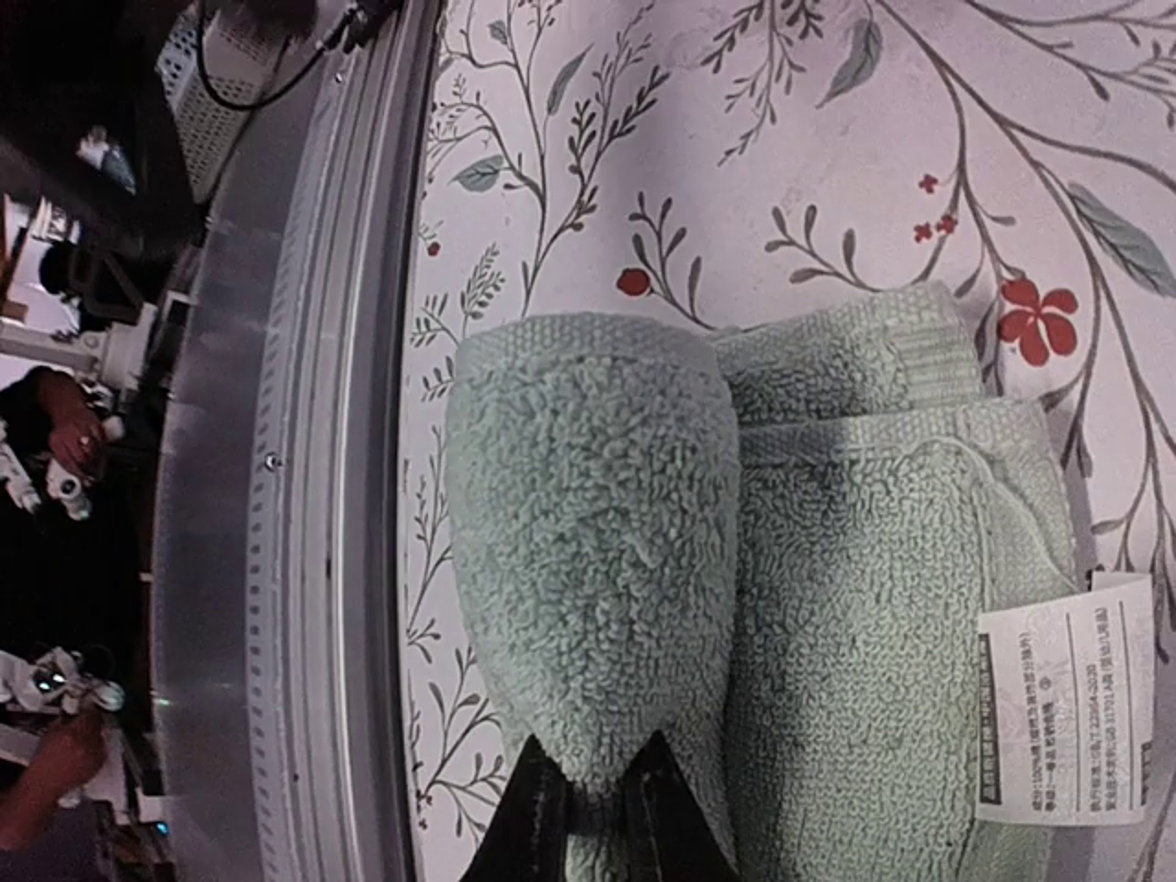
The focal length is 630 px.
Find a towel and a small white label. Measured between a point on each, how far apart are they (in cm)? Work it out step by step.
Towel: pixel (594, 454), depth ≈ 8.3 cm
Small white label: pixel (1068, 666), depth ≈ 6.8 cm
Difference across the image ≈ 7.5 cm
Depth difference = 8.3 - 6.8 = 1.5 cm
Total distance = √(difference across the image² + depth difference²) = √(7.5² + 1.5²) = 7.6 cm
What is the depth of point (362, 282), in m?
0.261
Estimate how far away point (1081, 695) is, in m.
0.065
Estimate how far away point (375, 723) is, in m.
0.216
